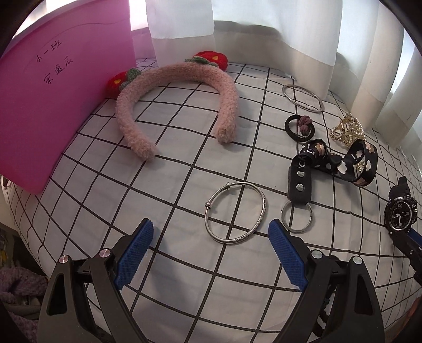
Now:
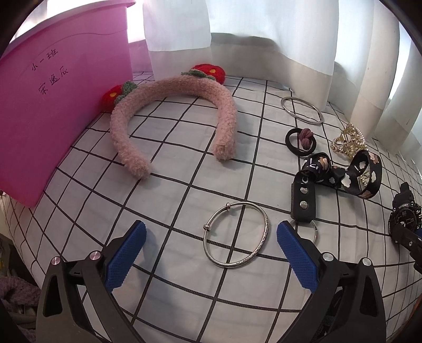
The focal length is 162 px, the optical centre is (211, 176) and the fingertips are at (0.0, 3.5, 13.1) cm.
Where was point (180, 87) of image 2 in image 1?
[184, 73]
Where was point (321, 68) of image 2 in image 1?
[323, 59]
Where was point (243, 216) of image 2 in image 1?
[242, 195]
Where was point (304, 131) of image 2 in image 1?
[303, 118]
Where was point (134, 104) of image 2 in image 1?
[138, 90]
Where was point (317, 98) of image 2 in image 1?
[318, 87]
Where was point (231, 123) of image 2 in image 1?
[232, 108]
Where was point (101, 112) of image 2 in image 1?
[106, 99]
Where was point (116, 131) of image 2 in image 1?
[122, 115]
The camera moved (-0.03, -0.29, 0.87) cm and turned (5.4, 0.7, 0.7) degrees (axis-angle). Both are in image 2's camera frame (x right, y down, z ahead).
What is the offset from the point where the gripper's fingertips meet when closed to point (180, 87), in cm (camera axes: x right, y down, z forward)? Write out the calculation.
Match in image 1: (184, 73)
Lens distortion: too large to triangulate
Depth ≈ 20.1 cm
Right of the camera ≈ -4.3 cm
Down from the camera ≈ -12.6 cm
Offset = (right, down, depth) - fingertips = (-4.3, -12.6, 20.1) - (0.0, 3.5, 13.1) = (-4.3, -16.1, 7.0) cm
Between the fingers? no
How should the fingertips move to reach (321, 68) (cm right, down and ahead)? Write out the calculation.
Match in image 1: (323, 59)
Lens distortion: too large to triangulate
Depth ≈ 15.2 cm
Right of the camera ≈ 15.9 cm
Down from the camera ≈ -15.4 cm
Offset = (right, down, depth) - fingertips = (15.9, -15.4, 15.2) - (0.0, 3.5, 13.1) = (15.9, -18.9, 2.1) cm
Between the fingers? no
